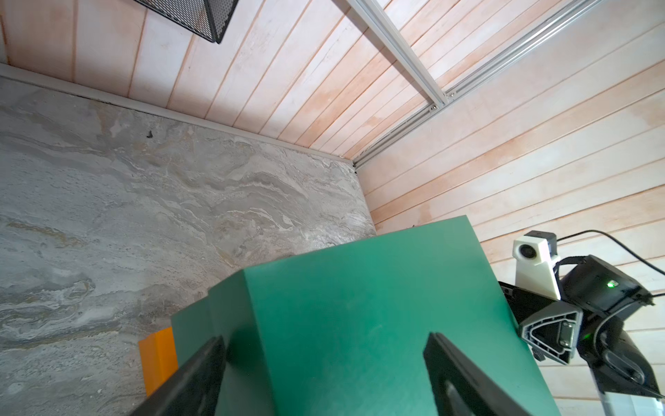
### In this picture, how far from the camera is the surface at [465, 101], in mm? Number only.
756

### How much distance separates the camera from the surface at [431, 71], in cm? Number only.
65.9

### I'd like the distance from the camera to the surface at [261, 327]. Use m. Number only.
0.080

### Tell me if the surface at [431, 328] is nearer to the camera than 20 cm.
Yes

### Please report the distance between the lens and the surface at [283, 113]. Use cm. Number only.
61.9

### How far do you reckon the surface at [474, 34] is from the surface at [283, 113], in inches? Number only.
20.5

